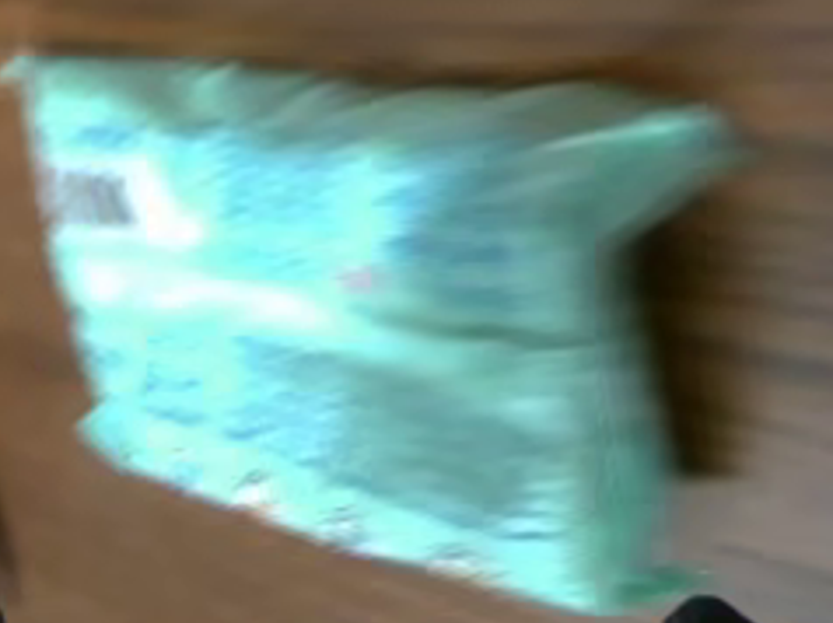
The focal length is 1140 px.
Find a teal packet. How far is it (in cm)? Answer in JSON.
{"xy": [344, 243], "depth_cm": 15.3}
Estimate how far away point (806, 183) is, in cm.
14.5
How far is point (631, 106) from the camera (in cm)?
14.7
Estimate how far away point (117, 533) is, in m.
0.25
